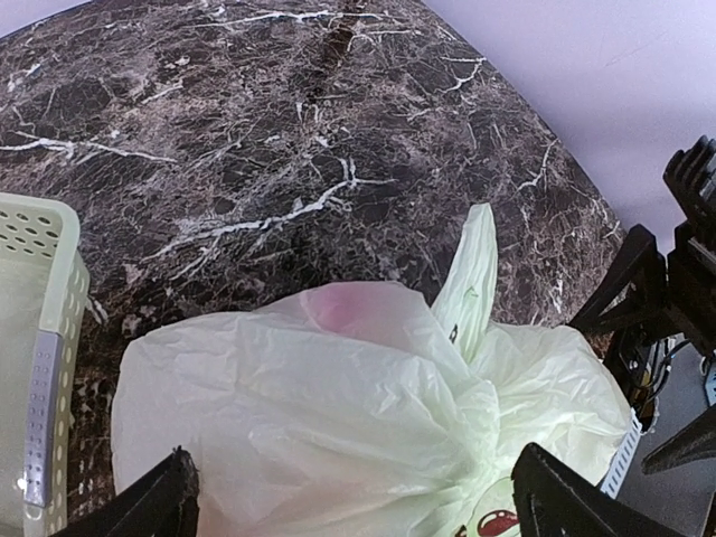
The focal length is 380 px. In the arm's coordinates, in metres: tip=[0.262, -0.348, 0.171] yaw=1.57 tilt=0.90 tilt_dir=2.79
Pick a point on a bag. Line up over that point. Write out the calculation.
Bag: pixel (329, 411)
Going straight down, the gripper lands at: (329, 466)
Error right in the picture ≈ 0.001 m
Error up in the picture ≈ 0.019 m
Picture right, in the arm's axes = (cos(yaw), sin(yaw)) = (cos(1.57), sin(1.57)) = (0.001, 1.000)
Picture up, in the arm's axes = (-sin(yaw), cos(yaw)) = (-1.000, 0.001)
Move = error right · picture right + error up · picture up = 0.001 · (0.001, 1.000) + 0.019 · (-1.000, 0.001) = (-0.019, 0.001) m
Target = tip + move = (0.262, -0.348) + (-0.019, 0.001) = (0.243, -0.347) m
Length of the move = √((-0.019)² + 0.001²) = 0.019 m
Already lined up (within 0.02 m)? 0.019 < 0.02, so yes
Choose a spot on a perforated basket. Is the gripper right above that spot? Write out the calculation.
Perforated basket: pixel (38, 228)
Going straight down, the gripper lands at: (329, 466)
Error right in the picture ≈ -0.148 m
Error up in the picture ≈ 0.102 m
Picture right, in the arm's axes = (cos(yaw), sin(yaw)) = (cos(1.57), sin(1.57)) = (0.001, 1.000)
Picture up, in the arm's axes = (-sin(yaw), cos(yaw)) = (-1.000, 0.001)
Move = error right · picture right + error up · picture up = -0.148 · (0.001, 1.000) + 0.102 · (-1.000, 0.001) = (-0.102, -0.148) m
Target = tip + move = (0.262, -0.348) + (-0.102, -0.148) = (0.160, -0.496) m
Length of the move = √((-0.102)² + (-0.148)²) = 0.180 m
Lined up (within 0.02 m)? 0.180 ≥ 0.02, so no
